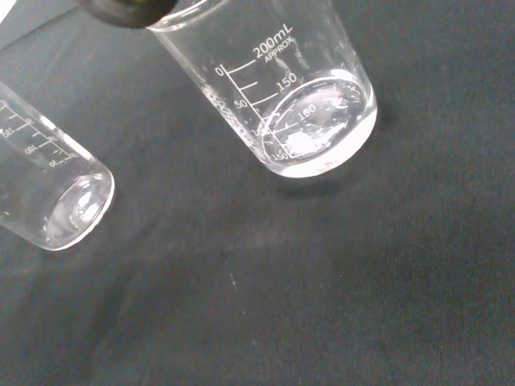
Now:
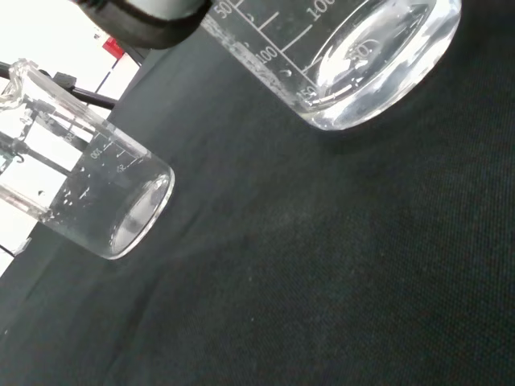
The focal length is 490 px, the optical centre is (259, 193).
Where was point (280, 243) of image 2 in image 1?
[255, 258]
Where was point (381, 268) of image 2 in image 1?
[341, 285]
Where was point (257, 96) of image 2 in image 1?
[196, 119]
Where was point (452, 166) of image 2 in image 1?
[379, 224]
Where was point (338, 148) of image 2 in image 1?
[292, 192]
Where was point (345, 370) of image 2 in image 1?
[326, 345]
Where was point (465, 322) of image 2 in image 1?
[396, 319]
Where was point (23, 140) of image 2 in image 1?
out of view
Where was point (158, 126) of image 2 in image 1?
[61, 113]
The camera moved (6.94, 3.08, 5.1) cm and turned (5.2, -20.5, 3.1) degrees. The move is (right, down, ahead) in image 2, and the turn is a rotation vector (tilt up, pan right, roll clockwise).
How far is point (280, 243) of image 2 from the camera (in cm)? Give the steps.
In image 1: (255, 258)
Lens distortion: small
Corrected for the turn = (255, 258) rotated by (-5.2, 20.5, -3.1) degrees = (445, 305)
Shift in x = 445 - 280 = 165 px
Pixels from centre = 445 - 259 = 186 px
Depth = (focal length * move right - pixels from centre * move ahead) / shift = (490 * 6.94 - 186 * 5.1) / 165 = (3400.6 - 948.6) / 165 = 2452 / 165 = 14.9 cm
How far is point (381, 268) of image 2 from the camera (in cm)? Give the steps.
In image 1: (341, 285)
Lens distortion: small
Corrected for the turn = (341, 285) rotated by (-5.2, 20.5, -3.1) degrees = (554, 339)
Shift in x = 554 - 381 = 173 px
Pixels from centre = 554 - 259 = 295 px
Depth = (focal length * move right - pixels from centre * move ahead) / shift = (490 * 6.94 - 295 * 5.1) / 173 = (3400.6 - 1504.5) / 173 = 1896.1 / 173 = 11.0 cm
